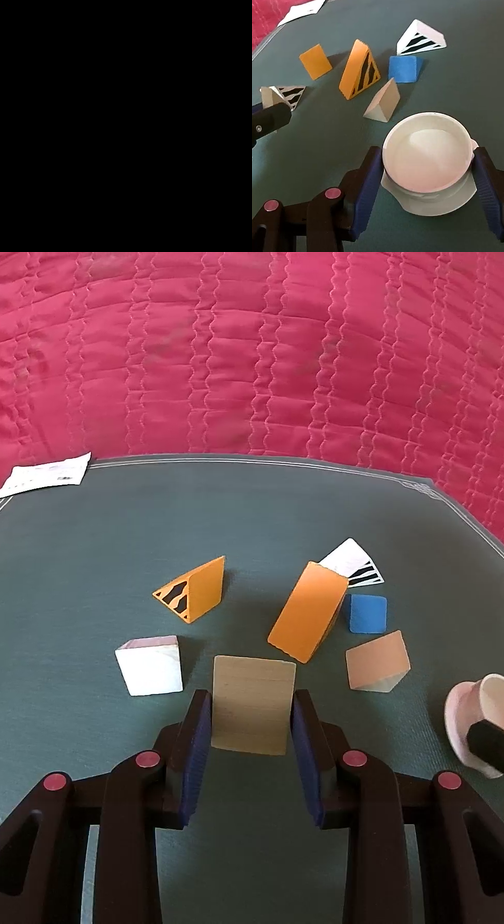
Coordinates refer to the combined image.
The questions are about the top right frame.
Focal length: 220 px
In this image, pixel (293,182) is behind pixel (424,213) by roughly 0.068 m.
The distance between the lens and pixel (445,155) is 0.114 m.
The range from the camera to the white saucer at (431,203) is 0.115 m.
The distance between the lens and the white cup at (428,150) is 0.120 m.
